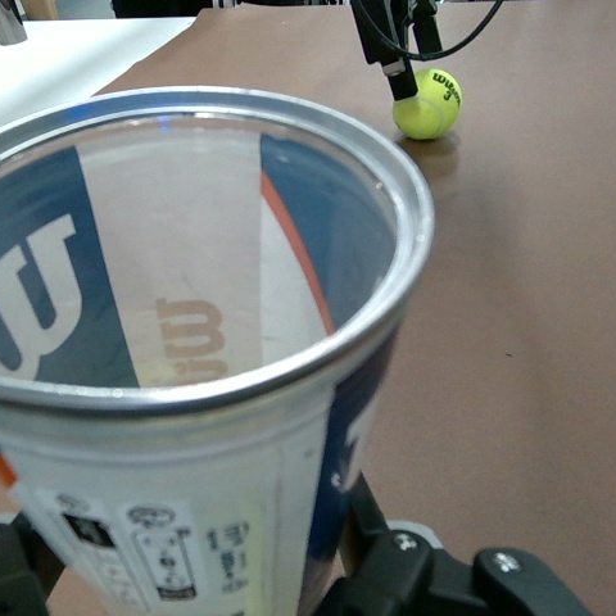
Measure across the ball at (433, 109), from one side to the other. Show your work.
Physical span: about 5.1 cm
Edges: (415, 96), (454, 124)
Span in pixels = sqrt((454 - 415)^2 + (124 - 96)^2) = 48 px
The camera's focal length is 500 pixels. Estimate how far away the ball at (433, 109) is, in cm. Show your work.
Depth = focal length * physical span / span in pixels = 500 * 5.1 / 48 = 53.1 cm
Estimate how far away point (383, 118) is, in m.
0.59
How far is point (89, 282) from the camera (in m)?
0.15
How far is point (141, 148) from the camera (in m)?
0.14
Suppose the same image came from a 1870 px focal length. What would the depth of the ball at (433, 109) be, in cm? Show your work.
Depth = focal length * physical span / span in pixels = 1870 * 5.1 / 48 = 198.7 cm
